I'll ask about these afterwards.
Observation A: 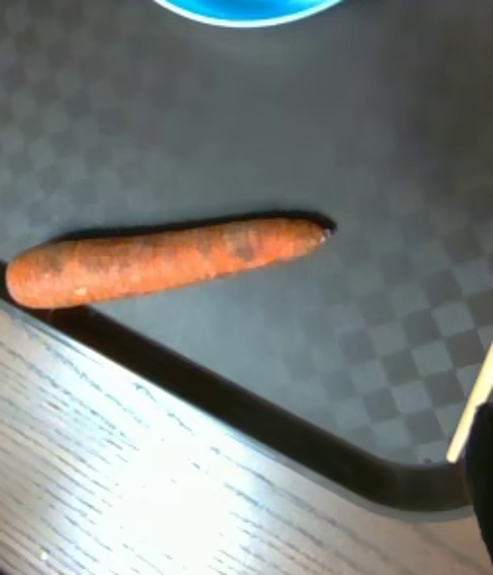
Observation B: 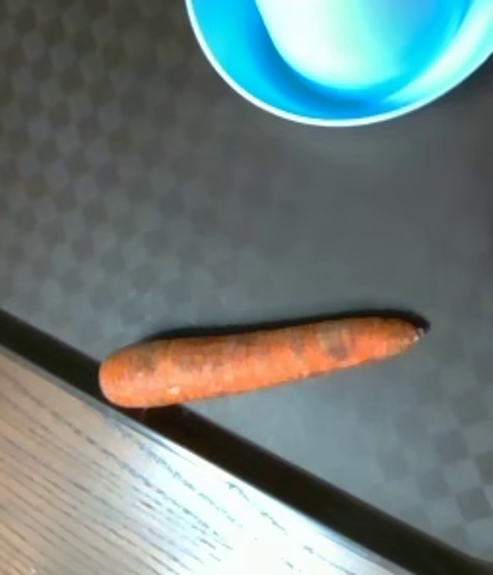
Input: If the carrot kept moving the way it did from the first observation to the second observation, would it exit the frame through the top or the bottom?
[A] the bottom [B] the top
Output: [A] the bottom
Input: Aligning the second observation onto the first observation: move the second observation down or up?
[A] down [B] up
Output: [B] up
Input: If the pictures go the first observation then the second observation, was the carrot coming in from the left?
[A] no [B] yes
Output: [B] yes
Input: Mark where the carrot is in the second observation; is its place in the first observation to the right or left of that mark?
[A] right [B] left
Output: [B] left
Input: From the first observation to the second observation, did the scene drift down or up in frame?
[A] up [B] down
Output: [B] down
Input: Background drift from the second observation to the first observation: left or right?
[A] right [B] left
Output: [B] left
